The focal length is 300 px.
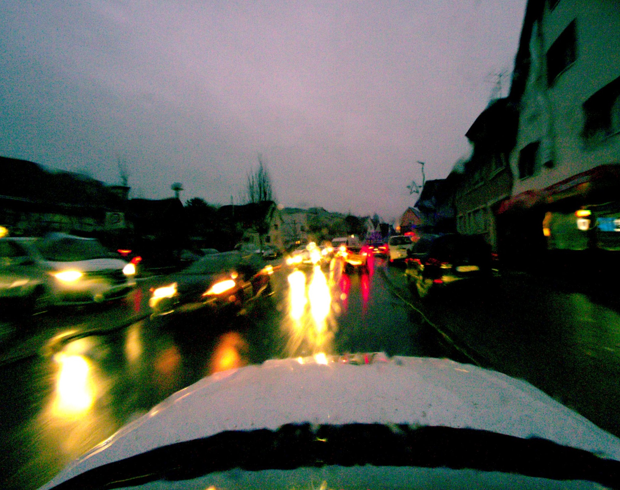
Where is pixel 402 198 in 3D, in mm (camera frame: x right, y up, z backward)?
(11027, 5401, -33851)

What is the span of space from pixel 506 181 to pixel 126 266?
52.1 ft

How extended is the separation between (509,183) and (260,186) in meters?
15.9

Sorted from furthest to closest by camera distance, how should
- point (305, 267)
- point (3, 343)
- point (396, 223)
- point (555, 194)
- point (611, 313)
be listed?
1. point (396, 223)
2. point (305, 267)
3. point (555, 194)
4. point (3, 343)
5. point (611, 313)

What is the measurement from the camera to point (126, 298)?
29.0ft

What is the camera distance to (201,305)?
674 cm

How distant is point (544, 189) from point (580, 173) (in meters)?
1.77

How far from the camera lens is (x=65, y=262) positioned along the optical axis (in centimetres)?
837

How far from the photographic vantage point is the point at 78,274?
27.0 ft

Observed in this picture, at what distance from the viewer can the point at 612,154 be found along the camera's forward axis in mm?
6644

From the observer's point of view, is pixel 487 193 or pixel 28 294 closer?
pixel 28 294

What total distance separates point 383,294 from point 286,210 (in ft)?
208

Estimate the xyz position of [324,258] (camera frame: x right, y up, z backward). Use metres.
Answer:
(1.10, -0.86, -20.29)

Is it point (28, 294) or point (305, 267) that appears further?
point (305, 267)

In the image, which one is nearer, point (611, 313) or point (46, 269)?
point (611, 313)

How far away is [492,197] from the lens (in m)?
15.5

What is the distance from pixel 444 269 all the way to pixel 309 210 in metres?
66.5

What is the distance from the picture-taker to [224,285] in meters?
6.92

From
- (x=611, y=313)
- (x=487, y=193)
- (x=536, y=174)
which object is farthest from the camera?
(x=487, y=193)

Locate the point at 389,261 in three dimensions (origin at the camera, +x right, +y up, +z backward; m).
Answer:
(5.23, -1.04, -18.94)

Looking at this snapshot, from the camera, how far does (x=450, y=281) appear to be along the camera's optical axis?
6.79 metres

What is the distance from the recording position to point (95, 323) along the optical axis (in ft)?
24.1

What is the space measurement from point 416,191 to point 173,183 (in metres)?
18.4
